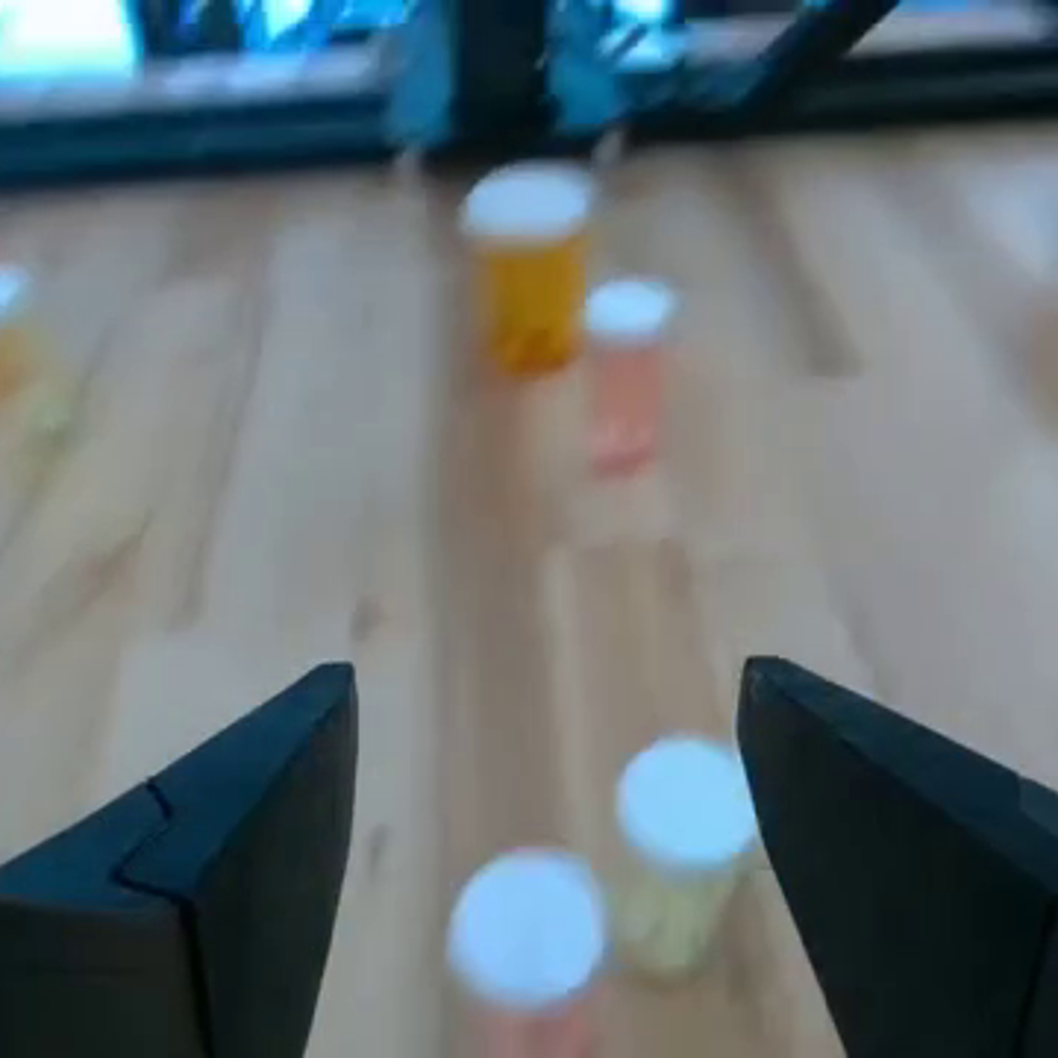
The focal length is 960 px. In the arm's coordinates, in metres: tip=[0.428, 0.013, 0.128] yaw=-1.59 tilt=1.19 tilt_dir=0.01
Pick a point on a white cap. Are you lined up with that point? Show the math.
White cap: pixel (530, 906)
Spot straight below the gripper: (551, 981)
Offset right in the picture ≈ -0.002 m
Offset up in the picture ≈ 0.013 m
Picture right, in the arm's axes = (cos(yaw), sin(yaw)) = (cos(-1.59), sin(-1.59)) = (-0.019, -1.000)
Picture up, in the arm's axes = (-sin(yaw), cos(yaw)) = (1.000, -0.019)
Move = offset right * picture right + offset up * picture up = -0.002 * (-0.019, -1.000) + 0.013 * (1.000, -0.019) = (0.013, 0.002) m
New position = tip + move = (0.428, 0.013) + (0.013, 0.002) = (0.441, 0.015) m
Length of the move = sqrt(0.013^2 + 0.002^2) = 0.013 m
Lined up (within 0.02 m)? 0.013 < 0.02, so yes
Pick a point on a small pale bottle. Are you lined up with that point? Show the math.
Small pale bottle: pixel (689, 821)
Spot straight below the gripper: (551, 981)
Offset right in the picture ≈ 0.027 m
Offset up in the picture ≈ 0.029 m
Picture right, in the arm's axes = (cos(yaw), sin(yaw)) = (cos(-1.59), sin(-1.59)) = (-0.019, -1.000)
Picture up, in the arm's axes = (-sin(yaw), cos(yaw)) = (1.000, -0.019)
Move = offset right * picture right + offset up * picture up = 0.027 * (-0.019, -1.000) + 0.029 * (1.000, -0.019) = (0.028, -0.028) m
New position = tip + move = (0.428, 0.013) + (0.028, -0.028) = (0.456, -0.015) m
Length of the move = sqrt(0.028^2 + (-0.028)^2) = 0.040 m
Lined up (within 0.02 m)? 0.040 >= 0.02, so no
